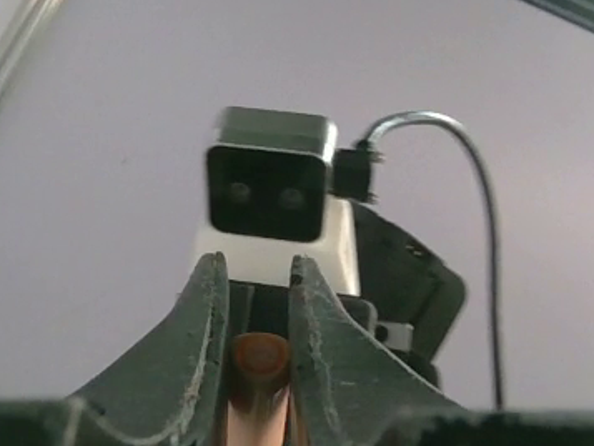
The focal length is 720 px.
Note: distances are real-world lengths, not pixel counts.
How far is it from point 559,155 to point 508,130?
6.0 centimetres

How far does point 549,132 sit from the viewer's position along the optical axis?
30.63 inches

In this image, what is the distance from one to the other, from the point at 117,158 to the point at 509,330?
1.568ft

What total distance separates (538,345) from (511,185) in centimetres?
17.0

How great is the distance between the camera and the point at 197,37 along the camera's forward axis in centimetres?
83.1

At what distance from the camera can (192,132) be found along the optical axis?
823mm

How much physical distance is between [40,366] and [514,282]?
0.538 metres

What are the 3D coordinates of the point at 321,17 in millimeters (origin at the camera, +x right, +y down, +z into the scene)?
(28, -238, 817)

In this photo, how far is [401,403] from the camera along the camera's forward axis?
7.9 centimetres

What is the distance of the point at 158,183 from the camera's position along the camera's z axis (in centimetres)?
82.3

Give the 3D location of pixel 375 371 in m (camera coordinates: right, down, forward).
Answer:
(0.009, 0.018, 0.089)

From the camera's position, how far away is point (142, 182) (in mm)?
825

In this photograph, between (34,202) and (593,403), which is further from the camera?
(34,202)

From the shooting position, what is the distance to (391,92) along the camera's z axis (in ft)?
2.627

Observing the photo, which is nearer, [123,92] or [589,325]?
[589,325]

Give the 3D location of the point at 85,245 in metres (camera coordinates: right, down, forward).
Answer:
(-0.247, 0.025, 0.826)

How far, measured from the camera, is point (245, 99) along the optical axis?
81.9 centimetres

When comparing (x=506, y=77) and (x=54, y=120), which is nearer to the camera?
(x=506, y=77)

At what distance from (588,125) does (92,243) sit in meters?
0.568

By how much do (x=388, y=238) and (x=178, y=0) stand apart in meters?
0.623

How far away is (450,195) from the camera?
0.784 m
